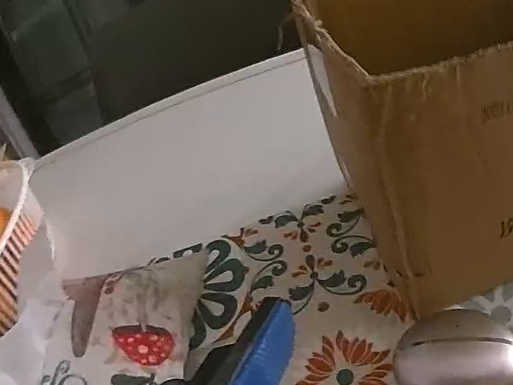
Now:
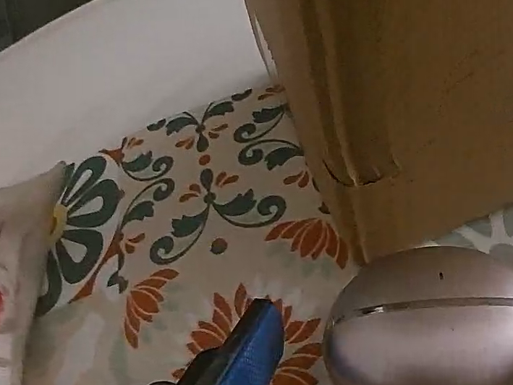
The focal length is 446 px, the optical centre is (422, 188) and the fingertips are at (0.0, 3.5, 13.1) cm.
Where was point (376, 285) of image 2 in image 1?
[422, 331]
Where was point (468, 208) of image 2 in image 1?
[480, 285]
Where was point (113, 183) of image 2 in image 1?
[238, 261]
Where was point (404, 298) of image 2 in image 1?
[437, 337]
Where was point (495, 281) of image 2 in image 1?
[488, 329]
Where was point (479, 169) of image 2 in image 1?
[482, 265]
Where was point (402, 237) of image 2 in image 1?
[439, 303]
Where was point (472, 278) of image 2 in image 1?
[475, 327]
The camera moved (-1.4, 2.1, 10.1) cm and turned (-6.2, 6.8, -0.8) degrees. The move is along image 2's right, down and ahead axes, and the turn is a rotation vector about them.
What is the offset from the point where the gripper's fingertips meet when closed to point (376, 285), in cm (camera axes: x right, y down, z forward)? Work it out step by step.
Same point in image 1: (422, 331)
Lens distortion: small
With the camera's turn undone = (422, 331) rotated by (6.2, -6.8, 0.8) degrees = (368, 280)
Disparity in x = 368 - 376 = -8 px, too small to triangulate
Depth ≈ 11.6 cm
Right of the camera = (x - centre x) · depth / focal length = (376 - 422) · 11.6 / 446 = -1.2 cm
Down from the camera = (y - centre y) · depth / focal length = (285 - 188) · 11.6 / 446 = 2.5 cm
From the fingertips = (right, down, depth) - fingertips = (-1.2, 2.5, 11.6) - (0.0, 3.5, 13.1) = (-1.2, -1.0, -1.5) cm
Between the fingers? maybe
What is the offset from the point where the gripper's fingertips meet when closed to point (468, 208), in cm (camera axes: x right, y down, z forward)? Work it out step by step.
Same point in image 1: (480, 285)
Lens distortion: small
With the camera's turn undone = (480, 285) rotated by (6.2, -6.8, 0.8) degrees = (425, 235)
Disparity in x = 425 - 468 = -43 px
Pixels from centre = 425 - 422 = 3 px
Depth = (focal length · move right - pixels from centre · move ahead) / disparity = (446 · (-1.4) - 3 · 10.1) / (-43) = (-624.4 - 30.3) / (-43) = -654.7 / (-43) = 15.2 cm
Right of the camera = (x - centre x) · depth / focal length = (468 - 422) · 15.2 / 446 = 1.6 cm
Down from the camera = (y - centre y) · depth / focal length = (208 - 188) · 15.2 / 446 = 0.7 cm
From the fingertips = (right, down, depth) - fingertips = (1.6, 0.7, 15.2) - (0.0, 3.5, 13.1) = (1.6, -2.8, 2.1) cm
Between the fingers? no
